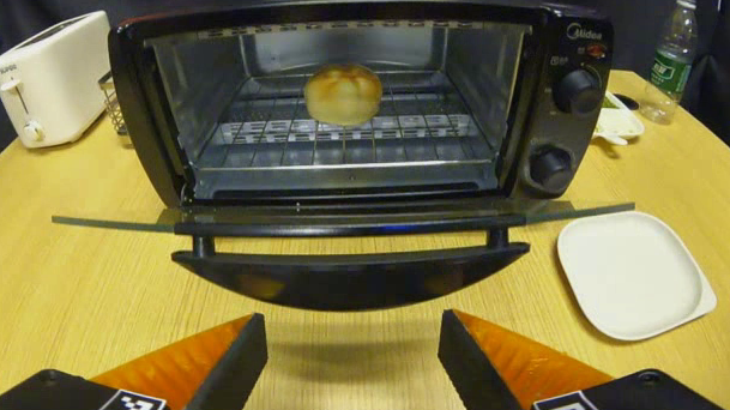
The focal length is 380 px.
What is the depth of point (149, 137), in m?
0.234
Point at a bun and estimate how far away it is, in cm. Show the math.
Pixel: (343, 91)
Opposite edges: (305, 94), (380, 94)
Size in the image = 380 − 305 = 75 px
Actual size ≈ 6.2 cm
Distance from the camera = focal length × actual size / size in the image = 380 × 6.2 / 75 = 31.4 cm
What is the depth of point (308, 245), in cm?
27.3
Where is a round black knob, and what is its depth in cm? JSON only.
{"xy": [577, 88], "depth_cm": 20.6}
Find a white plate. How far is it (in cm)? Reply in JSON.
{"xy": [640, 285], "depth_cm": 21.1}
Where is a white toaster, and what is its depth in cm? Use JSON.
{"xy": [49, 70], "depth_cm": 33.1}
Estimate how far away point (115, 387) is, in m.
0.072
